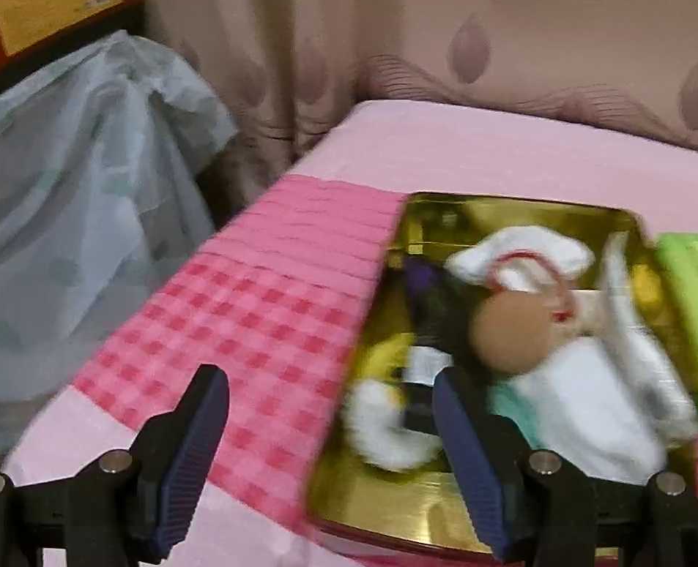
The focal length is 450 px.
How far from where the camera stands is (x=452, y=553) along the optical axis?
0.491 ft

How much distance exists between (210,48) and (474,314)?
2.121 ft

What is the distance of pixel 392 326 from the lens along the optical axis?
0.839 ft

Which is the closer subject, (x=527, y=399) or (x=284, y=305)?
(x=527, y=399)

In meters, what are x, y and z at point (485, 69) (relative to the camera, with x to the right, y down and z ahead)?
(0.171, -0.259, 0.489)

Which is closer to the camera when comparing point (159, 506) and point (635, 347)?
point (159, 506)

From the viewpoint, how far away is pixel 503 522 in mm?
68

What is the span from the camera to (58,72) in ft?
1.732

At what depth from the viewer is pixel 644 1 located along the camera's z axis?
334 millimetres

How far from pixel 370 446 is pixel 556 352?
9.9 centimetres

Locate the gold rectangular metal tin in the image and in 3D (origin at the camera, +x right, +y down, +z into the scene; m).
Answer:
(374, 509), at (0.014, 0.112, 0.203)

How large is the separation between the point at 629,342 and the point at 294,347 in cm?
20.1

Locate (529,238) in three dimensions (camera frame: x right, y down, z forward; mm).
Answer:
(117, -27, 273)

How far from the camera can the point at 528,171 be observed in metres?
0.408

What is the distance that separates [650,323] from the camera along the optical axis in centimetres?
22.9

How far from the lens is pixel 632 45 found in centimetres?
37.5

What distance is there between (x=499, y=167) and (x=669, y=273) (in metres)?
0.231

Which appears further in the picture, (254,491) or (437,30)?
(437,30)
